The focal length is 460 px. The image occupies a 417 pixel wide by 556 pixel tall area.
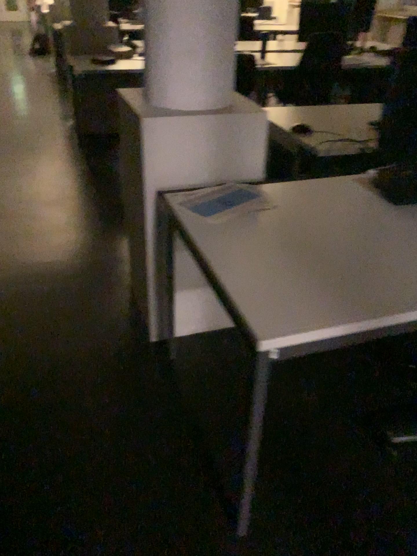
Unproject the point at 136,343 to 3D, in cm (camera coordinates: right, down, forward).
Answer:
(-31, 31, 203)

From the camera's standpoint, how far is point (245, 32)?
13.4 feet

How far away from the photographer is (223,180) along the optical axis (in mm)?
1754

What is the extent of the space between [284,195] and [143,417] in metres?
0.94

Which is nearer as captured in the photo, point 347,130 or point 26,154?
point 347,130

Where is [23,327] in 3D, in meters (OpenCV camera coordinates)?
(-0.82, 0.25, 2.08)

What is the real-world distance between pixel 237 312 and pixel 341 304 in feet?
0.79

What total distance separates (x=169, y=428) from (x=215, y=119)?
1104 mm

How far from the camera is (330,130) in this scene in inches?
91.6

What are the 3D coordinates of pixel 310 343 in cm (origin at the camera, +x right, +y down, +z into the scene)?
(22, 15, 100)

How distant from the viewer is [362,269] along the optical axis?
1.19 meters

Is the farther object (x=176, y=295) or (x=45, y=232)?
(x=45, y=232)

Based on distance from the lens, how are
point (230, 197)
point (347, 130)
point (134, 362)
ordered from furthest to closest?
1. point (347, 130)
2. point (134, 362)
3. point (230, 197)

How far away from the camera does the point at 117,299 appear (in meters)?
2.29

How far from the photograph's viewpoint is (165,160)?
1.64 metres

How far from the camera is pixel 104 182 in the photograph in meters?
3.53

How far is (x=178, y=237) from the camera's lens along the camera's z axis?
1.39 metres

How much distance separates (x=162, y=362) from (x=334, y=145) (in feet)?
4.11

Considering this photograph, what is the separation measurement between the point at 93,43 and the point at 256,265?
374 centimetres

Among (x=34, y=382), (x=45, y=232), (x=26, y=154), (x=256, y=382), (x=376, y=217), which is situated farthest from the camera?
(x=26, y=154)

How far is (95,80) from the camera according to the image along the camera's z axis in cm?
366

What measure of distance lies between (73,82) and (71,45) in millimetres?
827

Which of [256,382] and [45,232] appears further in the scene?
[45,232]
